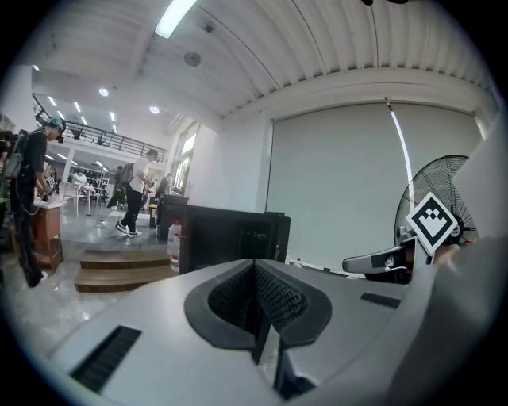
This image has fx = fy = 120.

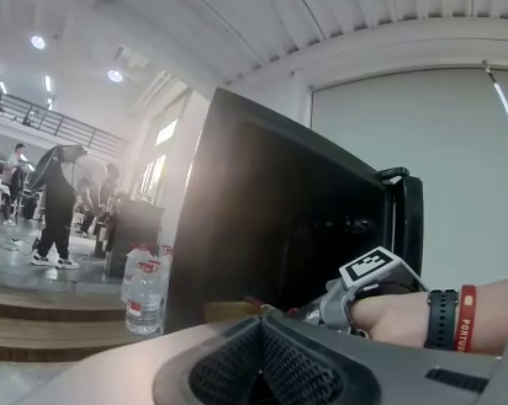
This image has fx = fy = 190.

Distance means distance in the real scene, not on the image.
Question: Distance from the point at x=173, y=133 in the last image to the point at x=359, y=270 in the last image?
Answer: 4.6 m

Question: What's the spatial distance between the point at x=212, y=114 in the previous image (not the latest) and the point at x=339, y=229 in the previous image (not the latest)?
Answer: 3.6 m

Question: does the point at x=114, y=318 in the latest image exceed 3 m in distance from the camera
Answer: no

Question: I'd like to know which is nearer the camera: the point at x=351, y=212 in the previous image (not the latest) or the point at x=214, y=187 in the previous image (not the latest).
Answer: the point at x=351, y=212 in the previous image (not the latest)

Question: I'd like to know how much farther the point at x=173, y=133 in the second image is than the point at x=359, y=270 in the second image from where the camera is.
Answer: 3.8 m

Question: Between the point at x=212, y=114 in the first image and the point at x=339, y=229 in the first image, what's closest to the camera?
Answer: the point at x=339, y=229 in the first image

